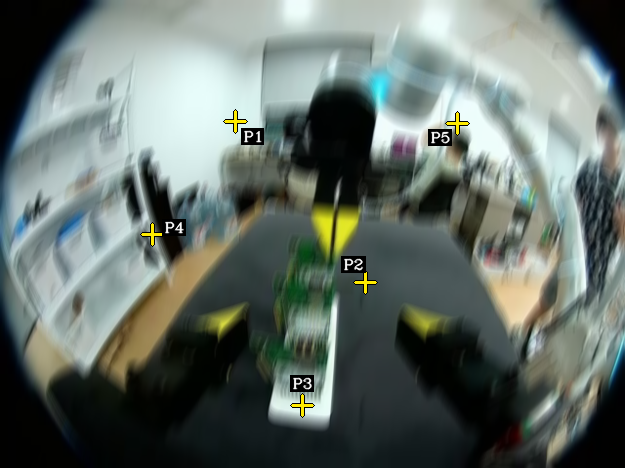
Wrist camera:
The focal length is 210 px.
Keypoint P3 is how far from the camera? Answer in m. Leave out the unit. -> 0.202
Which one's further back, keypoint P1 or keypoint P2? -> keypoint P1
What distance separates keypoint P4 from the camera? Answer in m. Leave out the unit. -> 1.122
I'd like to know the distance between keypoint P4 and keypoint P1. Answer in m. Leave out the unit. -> 2.195
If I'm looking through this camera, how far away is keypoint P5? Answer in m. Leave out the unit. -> 2.158
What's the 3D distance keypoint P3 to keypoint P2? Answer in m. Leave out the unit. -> 0.282
